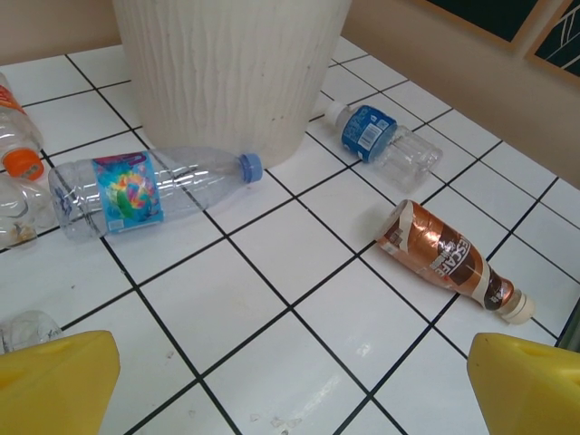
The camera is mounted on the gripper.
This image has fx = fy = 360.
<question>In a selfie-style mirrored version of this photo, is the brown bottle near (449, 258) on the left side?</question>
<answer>yes</answer>
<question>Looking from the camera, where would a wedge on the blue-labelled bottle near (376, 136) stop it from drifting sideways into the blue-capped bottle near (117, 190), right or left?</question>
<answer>left</answer>
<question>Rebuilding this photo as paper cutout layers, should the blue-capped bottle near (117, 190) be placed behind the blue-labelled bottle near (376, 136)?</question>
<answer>no</answer>
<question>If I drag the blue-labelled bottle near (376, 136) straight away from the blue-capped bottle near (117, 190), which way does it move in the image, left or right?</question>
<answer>right</answer>
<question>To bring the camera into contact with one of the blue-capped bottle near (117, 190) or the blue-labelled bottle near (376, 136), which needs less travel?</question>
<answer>the blue-capped bottle</answer>
